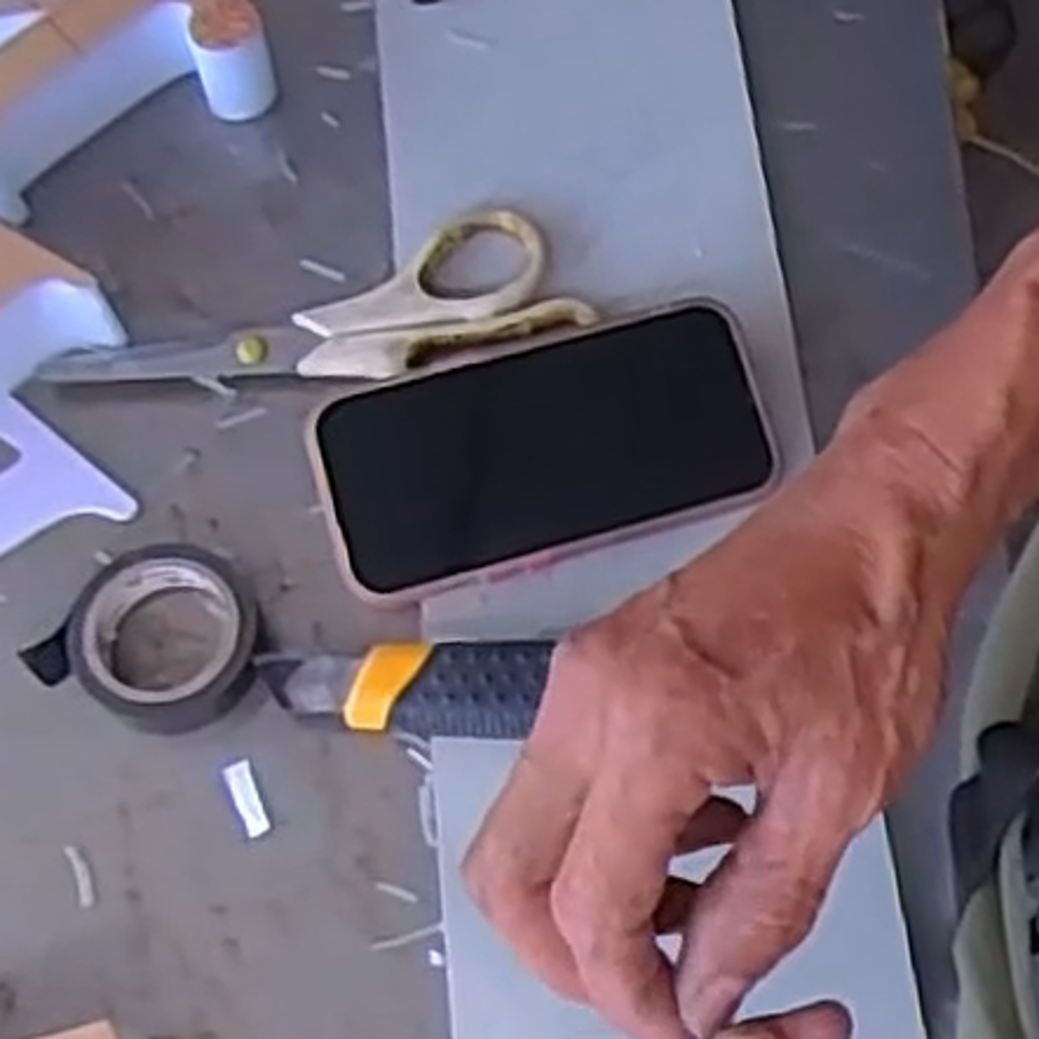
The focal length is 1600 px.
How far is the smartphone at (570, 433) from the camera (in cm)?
54.1
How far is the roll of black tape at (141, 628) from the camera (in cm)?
51.7
